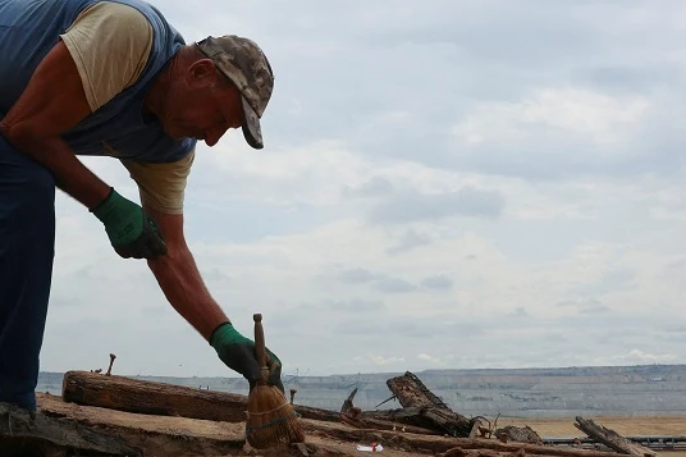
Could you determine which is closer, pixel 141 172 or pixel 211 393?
pixel 141 172

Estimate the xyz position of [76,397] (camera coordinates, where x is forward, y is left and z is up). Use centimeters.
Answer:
(435, 132, -83)

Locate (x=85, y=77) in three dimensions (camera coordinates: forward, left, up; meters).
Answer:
(2.71, 0.80, 0.47)

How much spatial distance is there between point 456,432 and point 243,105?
2.48 meters

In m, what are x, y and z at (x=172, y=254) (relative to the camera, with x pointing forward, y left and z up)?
(3.64, 0.71, -0.10)

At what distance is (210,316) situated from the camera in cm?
355

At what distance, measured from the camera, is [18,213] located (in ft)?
8.89

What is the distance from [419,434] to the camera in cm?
430

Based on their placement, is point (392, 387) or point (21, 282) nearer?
point (21, 282)

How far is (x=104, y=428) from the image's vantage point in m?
3.41

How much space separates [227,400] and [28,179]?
200 centimetres

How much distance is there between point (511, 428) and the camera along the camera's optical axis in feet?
15.7

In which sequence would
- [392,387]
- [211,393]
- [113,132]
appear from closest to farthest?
[113,132] < [211,393] < [392,387]

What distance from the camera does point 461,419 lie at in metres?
4.89

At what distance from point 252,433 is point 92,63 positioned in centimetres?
139

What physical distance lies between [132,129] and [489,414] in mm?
31844

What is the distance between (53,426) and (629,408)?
38.8 meters

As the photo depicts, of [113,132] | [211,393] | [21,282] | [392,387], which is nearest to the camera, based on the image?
[21,282]

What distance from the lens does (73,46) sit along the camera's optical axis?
8.83 feet

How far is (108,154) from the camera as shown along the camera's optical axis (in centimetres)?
352

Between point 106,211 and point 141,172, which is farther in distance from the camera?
point 141,172

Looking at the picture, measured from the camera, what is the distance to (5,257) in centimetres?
266

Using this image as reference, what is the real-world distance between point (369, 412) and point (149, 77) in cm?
275
